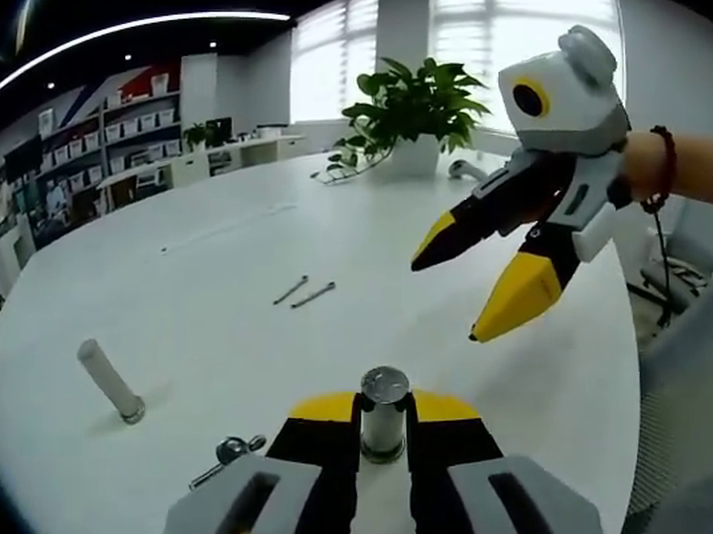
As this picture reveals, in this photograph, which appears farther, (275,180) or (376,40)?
(376,40)

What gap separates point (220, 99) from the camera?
4.039m

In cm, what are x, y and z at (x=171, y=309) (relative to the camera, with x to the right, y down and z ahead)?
(-19.8, 4.4, 25.0)

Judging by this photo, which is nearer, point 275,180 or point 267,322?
point 267,322

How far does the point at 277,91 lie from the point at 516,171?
4.731m

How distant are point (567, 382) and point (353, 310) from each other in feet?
0.635

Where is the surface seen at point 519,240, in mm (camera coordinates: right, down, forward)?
(251, -42, 384)

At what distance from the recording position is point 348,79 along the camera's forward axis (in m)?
2.831

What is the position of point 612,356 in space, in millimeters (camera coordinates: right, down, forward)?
(231, 83, 168)

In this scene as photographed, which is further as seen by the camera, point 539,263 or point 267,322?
point 267,322

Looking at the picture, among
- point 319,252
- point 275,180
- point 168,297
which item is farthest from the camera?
point 275,180

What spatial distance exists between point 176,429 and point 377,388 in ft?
0.481

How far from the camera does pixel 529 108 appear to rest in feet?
0.410

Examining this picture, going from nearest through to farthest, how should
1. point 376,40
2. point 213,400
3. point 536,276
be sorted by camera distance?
point 536,276 < point 213,400 < point 376,40

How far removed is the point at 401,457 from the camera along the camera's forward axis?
0.133 m

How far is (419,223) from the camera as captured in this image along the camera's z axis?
0.439 metres

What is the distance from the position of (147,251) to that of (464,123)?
2.668 ft

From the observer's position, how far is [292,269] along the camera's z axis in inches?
12.52

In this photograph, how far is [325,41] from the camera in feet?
9.270

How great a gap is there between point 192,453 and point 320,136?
378.9cm

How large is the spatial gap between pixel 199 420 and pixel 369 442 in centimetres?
11.5

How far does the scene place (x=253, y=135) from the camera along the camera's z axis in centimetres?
330.7

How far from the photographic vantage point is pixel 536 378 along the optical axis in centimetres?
16.8
